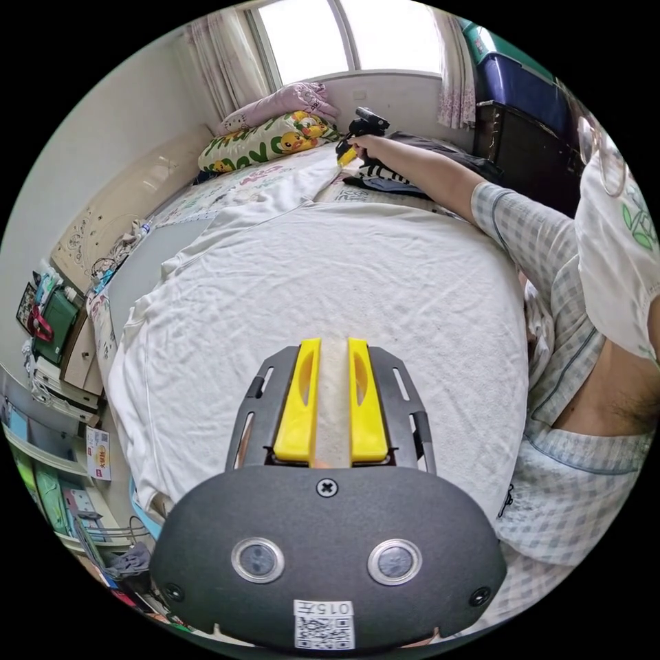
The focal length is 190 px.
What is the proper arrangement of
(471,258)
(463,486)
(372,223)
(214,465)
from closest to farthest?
(463,486) < (214,465) < (471,258) < (372,223)

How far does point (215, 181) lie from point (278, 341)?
2036mm

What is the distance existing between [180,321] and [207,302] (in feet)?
0.289

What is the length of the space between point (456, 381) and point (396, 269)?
210 millimetres

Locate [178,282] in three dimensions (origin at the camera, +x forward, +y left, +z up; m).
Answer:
(0.454, 0.460, 0.161)

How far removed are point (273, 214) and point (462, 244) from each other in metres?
0.518

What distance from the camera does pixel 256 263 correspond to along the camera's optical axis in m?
0.401

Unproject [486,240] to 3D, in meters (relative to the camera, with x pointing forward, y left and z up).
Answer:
(0.324, -0.356, 0.220)

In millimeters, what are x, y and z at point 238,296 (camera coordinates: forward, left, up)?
(366, 194, 83)

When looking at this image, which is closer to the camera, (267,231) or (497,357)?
(497,357)

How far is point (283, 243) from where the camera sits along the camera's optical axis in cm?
41.5

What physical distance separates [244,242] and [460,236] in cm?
53.9

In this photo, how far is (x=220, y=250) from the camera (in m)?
0.471

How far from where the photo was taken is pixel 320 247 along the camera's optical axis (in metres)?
0.383

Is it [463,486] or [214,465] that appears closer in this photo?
[463,486]

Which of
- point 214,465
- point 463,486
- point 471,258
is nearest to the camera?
point 463,486

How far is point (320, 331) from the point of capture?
0.289 m

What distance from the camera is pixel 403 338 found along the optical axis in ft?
0.852

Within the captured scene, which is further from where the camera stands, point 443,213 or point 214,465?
point 443,213

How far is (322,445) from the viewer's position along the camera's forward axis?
21.5 centimetres

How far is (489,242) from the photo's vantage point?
32.2 cm

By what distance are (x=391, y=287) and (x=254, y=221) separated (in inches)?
18.82

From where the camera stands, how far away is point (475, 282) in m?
0.279
